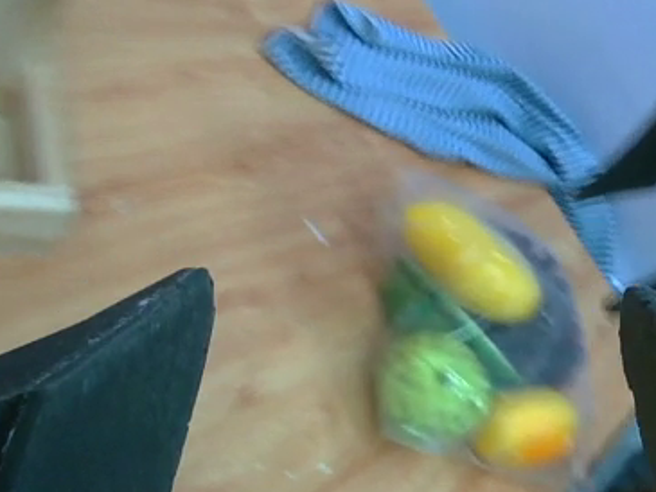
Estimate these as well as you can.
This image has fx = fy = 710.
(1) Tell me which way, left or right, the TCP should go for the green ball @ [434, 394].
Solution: right
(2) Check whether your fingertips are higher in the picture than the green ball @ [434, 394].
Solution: yes
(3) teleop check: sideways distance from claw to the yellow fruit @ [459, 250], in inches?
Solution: right 1.1
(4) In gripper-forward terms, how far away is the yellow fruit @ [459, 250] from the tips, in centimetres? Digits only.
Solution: 22.5
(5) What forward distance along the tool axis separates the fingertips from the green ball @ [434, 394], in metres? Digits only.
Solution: 0.123
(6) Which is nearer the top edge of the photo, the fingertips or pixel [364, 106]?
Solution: pixel [364, 106]
